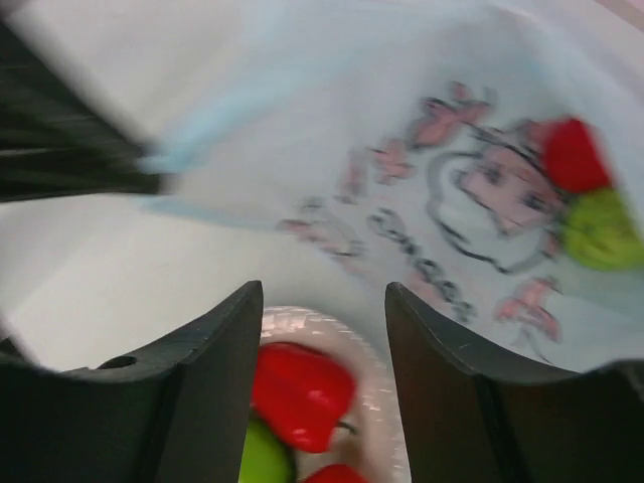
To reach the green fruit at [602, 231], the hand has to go right.
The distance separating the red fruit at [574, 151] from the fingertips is 12.4 inches.
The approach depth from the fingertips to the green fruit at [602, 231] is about 5.1 inches.
